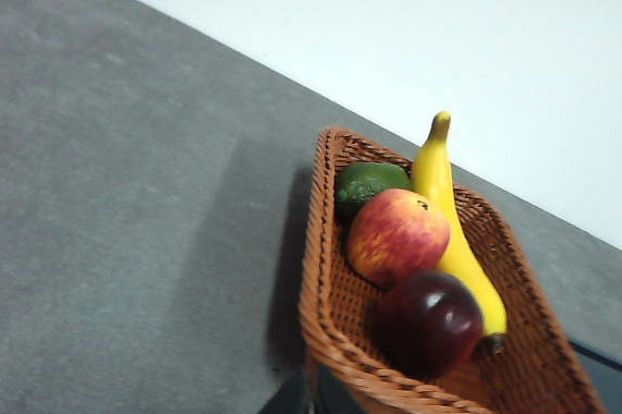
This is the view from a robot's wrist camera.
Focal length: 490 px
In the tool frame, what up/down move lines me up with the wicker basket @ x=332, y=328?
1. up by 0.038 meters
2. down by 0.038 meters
2
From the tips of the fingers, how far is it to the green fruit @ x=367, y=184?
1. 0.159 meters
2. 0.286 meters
2
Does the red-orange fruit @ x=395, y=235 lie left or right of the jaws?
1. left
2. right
2
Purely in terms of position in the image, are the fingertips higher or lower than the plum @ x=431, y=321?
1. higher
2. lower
2
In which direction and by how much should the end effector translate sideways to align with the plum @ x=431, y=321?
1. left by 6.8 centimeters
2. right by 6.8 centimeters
2
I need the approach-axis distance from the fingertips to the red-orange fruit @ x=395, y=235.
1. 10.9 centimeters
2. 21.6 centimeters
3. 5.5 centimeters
2
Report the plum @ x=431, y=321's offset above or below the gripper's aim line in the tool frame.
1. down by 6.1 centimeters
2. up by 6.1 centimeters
1
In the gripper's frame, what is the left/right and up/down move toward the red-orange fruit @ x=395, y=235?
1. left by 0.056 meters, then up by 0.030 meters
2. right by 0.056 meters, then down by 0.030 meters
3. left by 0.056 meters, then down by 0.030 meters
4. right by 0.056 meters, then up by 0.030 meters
2
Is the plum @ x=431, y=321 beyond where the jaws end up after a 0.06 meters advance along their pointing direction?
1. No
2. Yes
2
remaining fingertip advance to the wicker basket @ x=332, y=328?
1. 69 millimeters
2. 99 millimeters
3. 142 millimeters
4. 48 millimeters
2
